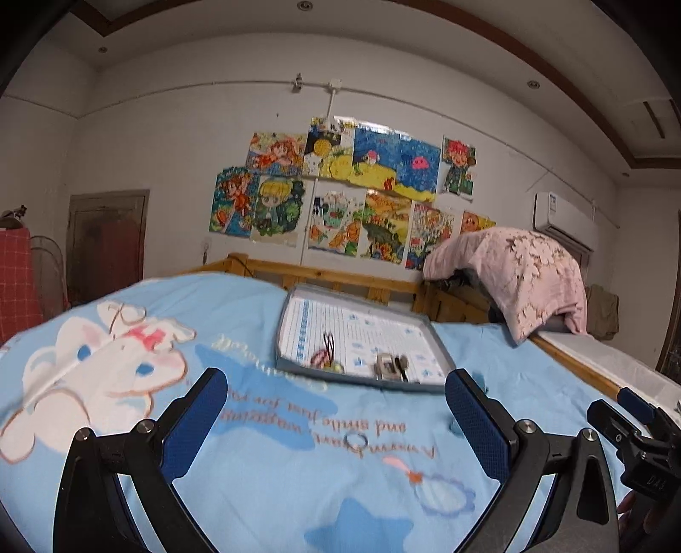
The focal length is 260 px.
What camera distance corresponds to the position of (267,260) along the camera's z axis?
137.4 centimetres

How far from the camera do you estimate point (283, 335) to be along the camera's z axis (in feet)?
1.578

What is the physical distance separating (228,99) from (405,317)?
1.539m

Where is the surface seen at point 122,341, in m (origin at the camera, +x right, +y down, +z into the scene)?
(-0.294, 0.062, 0.267)

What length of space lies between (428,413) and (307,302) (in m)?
0.361

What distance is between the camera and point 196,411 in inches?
2.98

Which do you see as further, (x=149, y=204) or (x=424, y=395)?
(x=149, y=204)

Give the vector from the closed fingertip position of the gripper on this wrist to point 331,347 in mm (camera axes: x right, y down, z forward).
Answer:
(-10, 61, 356)

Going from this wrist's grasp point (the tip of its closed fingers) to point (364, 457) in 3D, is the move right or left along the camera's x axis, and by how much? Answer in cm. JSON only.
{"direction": "right", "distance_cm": 3.3}

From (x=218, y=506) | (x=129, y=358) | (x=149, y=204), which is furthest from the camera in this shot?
(x=149, y=204)

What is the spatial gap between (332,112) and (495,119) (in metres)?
1.124

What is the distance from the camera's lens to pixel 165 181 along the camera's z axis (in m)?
1.213

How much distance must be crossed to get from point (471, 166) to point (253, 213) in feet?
4.342

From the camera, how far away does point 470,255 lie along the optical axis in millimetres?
913

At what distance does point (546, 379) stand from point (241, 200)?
148.9 cm

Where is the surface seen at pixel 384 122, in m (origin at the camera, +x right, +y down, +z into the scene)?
(0.268, -0.984, 1.231)

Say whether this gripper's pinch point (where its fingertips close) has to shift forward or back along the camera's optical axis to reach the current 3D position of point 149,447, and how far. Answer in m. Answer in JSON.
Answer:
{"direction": "back", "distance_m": 0.080}

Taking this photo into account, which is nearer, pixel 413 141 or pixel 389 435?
pixel 389 435

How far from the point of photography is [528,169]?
1330 mm

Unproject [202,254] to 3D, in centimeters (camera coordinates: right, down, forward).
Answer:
(-76.4, -23.8, 134.0)

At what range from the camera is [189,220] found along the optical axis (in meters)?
1.287

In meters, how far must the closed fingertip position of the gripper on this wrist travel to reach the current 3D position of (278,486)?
0.158

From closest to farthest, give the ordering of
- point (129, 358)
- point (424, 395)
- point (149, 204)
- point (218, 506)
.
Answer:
point (218, 506) → point (129, 358) → point (424, 395) → point (149, 204)

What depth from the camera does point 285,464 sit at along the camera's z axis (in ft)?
0.706

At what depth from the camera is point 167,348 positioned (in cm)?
30.5

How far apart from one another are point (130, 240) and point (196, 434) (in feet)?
5.927

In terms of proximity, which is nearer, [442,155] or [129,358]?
[129,358]
